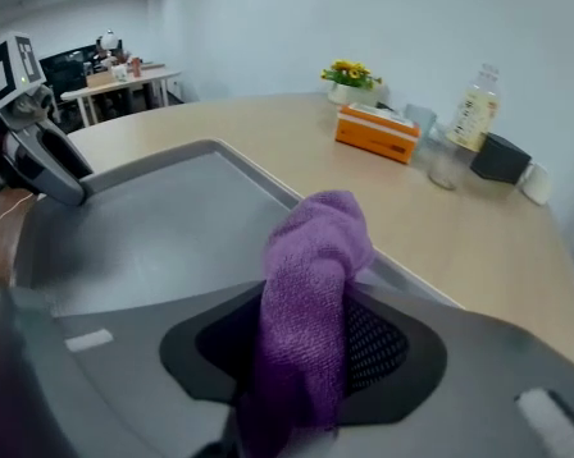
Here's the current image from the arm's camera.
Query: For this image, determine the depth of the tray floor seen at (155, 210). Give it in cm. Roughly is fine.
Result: 17 cm
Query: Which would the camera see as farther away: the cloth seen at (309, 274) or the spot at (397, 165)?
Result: The spot at (397, 165)
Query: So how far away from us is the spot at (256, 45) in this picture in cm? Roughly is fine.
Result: 91 cm
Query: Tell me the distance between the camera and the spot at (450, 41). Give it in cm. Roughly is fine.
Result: 30 cm
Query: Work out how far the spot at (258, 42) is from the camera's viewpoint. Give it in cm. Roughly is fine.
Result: 90 cm
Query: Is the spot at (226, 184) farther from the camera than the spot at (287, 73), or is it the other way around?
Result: The spot at (287, 73)
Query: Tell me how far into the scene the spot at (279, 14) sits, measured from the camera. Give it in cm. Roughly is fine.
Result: 67 cm
